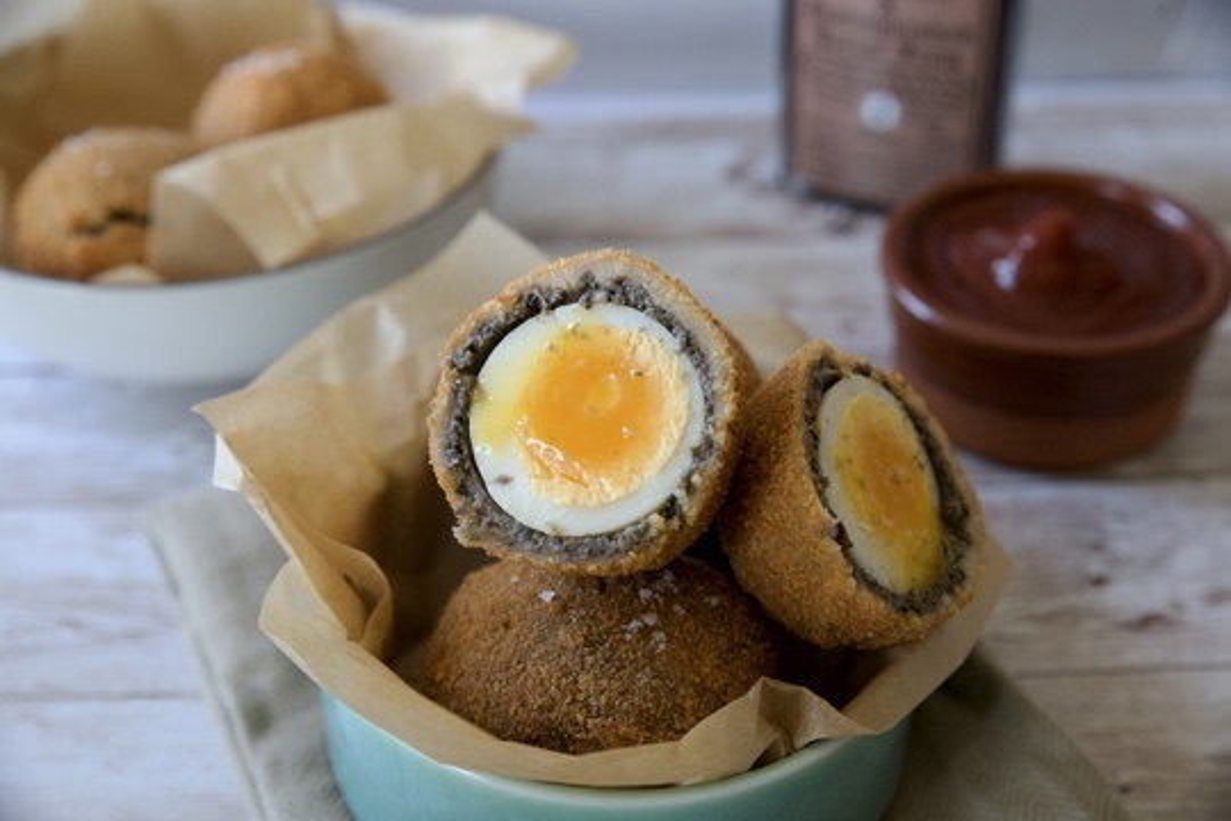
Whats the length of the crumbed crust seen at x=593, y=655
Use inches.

2.7 inches

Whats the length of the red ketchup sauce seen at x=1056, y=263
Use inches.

2.9 inches

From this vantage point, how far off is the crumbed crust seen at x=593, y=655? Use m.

0.409 meters

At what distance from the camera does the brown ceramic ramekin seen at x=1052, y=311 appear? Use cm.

51.7 centimeters

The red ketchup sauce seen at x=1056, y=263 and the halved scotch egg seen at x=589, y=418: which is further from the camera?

the red ketchup sauce

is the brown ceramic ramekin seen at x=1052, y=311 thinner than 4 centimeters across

no

